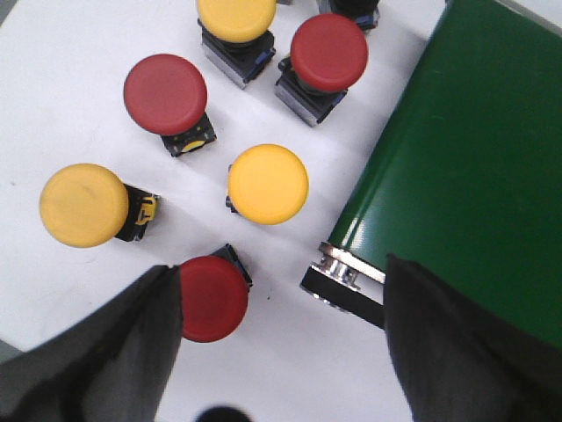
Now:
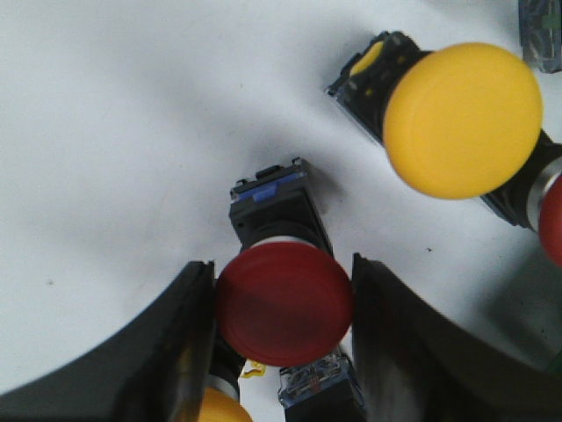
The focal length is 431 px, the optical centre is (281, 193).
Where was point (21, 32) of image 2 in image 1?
[26, 20]
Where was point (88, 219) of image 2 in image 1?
[47, 135]
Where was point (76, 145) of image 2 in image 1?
[47, 86]
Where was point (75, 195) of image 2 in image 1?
[41, 119]
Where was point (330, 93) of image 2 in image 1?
[203, 43]
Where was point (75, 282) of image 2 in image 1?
[30, 183]
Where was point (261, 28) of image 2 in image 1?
[167, 19]
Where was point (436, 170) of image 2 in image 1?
[224, 19]
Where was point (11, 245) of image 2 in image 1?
out of view
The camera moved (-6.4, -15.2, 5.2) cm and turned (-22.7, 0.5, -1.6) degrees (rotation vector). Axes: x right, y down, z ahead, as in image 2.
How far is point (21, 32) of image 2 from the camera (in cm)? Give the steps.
Same point in image 1: (26, 20)
Lens distortion: small
Corrected for the turn = (26, 20) rotated by (22.7, -0.5, 1.6) degrees = (-50, -245)
Parallax in y = -245 - 32 = -277 px
Pixels from centre = -245 - 193 = -438 px
Depth = (focal length × move down - pixels from centre × move ahead) / parallax = (431 × (-15.2) - (-438) × 5.2) / (-277) = (-6551.2 - (-2277.6)) / (-277) = -4273.6 / (-277) = 15.4 cm
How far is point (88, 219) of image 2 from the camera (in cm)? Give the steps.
Same point in image 1: (47, 135)
Lens distortion: small
Corrected for the turn = (47, 135) rotated by (22.7, -0.5, 1.6) degrees = (10, -69)
Parallax in y = -69 - 219 = -288 px
Pixels from centre = -69 - 193 = -262 px
Depth = (focal length × move down - pixels from centre × move ahead) / parallax = (431 × (-15.2) - (-262) × 5.2) / (-288) = (-6551.2 - (-1362.4)) / (-288) = -5188.8 / (-288) = 18.0 cm
